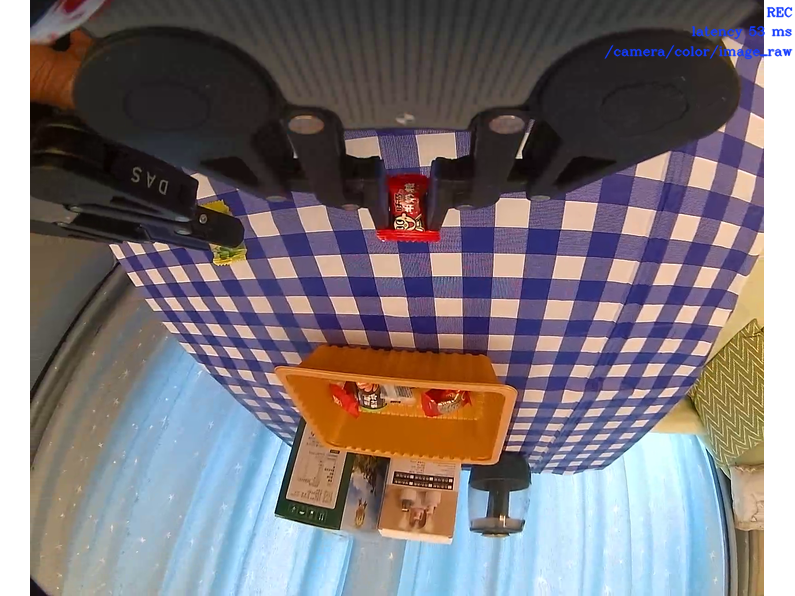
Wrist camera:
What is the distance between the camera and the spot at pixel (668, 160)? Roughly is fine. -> 19 cm
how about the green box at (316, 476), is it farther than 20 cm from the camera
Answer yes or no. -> yes
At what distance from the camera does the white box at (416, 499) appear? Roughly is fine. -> 54 cm
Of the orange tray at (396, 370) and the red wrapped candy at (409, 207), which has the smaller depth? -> the red wrapped candy
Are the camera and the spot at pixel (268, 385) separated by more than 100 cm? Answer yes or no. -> no
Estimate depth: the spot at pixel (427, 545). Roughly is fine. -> 77 cm
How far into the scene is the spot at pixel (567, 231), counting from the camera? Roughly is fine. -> 26 cm
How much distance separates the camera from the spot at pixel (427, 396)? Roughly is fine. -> 42 cm
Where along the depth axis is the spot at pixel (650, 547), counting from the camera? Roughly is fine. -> 69 cm
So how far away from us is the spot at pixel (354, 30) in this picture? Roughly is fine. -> 4 cm
